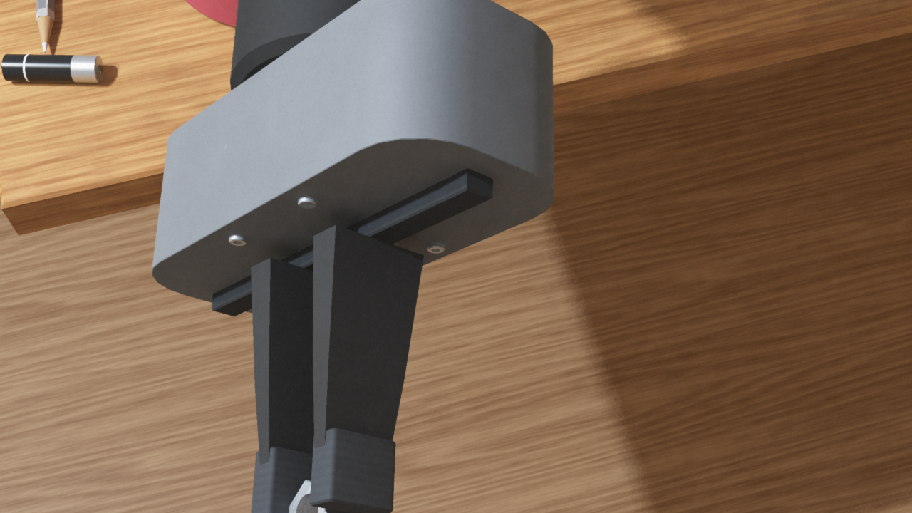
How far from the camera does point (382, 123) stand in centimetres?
29.9

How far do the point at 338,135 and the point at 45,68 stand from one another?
0.403 metres

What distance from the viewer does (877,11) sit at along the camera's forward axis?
2.242 ft

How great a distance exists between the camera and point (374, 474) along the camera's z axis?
1.037 feet

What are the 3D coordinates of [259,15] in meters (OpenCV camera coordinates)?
(-0.055, -0.067, 0.352)

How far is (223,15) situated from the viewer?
67.8 centimetres

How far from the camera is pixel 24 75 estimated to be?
66.3 cm

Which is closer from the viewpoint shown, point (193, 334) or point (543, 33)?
point (543, 33)

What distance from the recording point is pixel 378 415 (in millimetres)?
325

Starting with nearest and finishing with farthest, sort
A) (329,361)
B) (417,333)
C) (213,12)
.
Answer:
(329,361), (213,12), (417,333)

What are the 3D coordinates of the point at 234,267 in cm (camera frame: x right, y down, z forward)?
(-6.5, 0.3, 37.3)

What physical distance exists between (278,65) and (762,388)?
4.085ft

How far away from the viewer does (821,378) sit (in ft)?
4.939

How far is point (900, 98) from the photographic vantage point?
5.596ft

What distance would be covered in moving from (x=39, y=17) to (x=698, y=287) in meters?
1.046

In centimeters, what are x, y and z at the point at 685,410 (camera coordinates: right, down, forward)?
(27.1, 18.1, 149.0)

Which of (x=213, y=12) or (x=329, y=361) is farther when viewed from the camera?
(x=213, y=12)

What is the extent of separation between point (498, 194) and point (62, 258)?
1.394 m

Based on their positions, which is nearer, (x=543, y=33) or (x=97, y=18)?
(x=543, y=33)

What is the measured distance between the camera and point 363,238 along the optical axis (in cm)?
33.3

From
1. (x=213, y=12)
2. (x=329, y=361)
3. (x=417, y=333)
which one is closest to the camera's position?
(x=329, y=361)

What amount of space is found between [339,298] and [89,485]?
123.4 cm

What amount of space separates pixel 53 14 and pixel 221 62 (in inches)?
3.88
